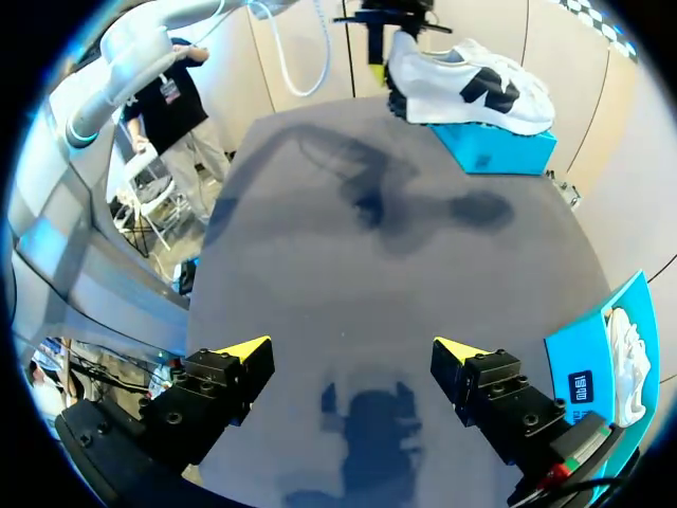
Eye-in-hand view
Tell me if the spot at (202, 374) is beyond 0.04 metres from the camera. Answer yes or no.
yes
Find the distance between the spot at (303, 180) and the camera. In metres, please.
Estimated at 0.49 metres.
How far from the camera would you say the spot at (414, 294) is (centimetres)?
The depth is 34 centimetres.
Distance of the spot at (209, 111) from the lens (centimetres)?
Roughly 146 centimetres.
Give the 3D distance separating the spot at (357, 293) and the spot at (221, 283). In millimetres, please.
Estimated: 261 millimetres.
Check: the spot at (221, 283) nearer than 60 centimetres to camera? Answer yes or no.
yes
